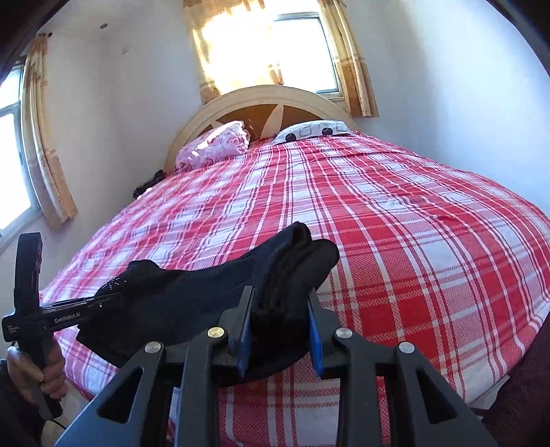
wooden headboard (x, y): 260,100
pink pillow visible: yes
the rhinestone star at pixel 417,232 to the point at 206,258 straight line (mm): not visible
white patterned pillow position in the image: 312,130
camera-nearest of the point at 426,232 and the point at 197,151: point at 426,232
